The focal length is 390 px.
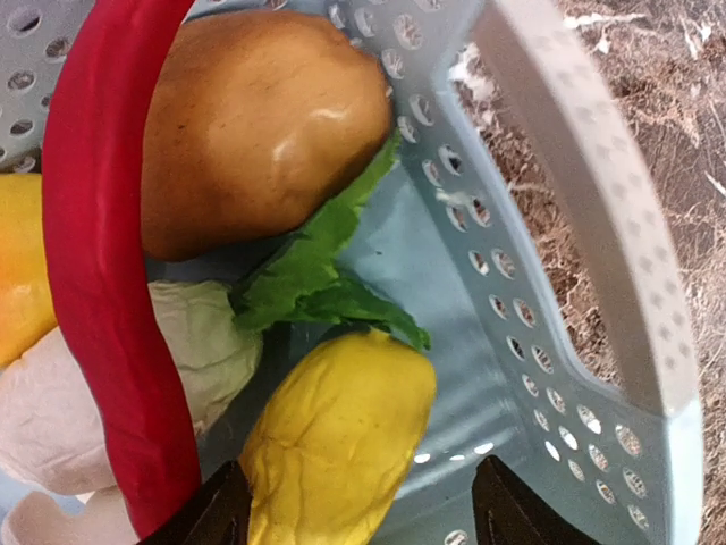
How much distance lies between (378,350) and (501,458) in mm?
89

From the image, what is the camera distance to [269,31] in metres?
0.08

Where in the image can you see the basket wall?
[589,204]

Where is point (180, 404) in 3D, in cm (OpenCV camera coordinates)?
(-3.4, 2.6, 6.9)

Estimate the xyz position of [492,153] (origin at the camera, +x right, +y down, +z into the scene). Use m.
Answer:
(0.051, -0.044, 0.131)

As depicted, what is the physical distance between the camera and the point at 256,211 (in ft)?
0.30

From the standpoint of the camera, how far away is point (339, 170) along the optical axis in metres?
0.09

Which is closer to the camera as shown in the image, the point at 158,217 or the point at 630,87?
the point at 158,217

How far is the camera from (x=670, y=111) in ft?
0.44

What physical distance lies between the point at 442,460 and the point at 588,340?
0.08 m

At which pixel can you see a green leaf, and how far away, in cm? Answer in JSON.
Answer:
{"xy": [319, 284], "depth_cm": 9.9}

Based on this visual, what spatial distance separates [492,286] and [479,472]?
54 mm

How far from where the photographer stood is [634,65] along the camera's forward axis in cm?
13.2

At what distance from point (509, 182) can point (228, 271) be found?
10.3cm

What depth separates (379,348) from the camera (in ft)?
0.32

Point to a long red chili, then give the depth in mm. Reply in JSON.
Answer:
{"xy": [108, 284], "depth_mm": 56}

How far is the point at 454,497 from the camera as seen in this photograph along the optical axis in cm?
13.9

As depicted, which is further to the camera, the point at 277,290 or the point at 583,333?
the point at 583,333

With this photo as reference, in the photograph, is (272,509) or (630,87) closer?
(272,509)

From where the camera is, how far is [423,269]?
0.429ft
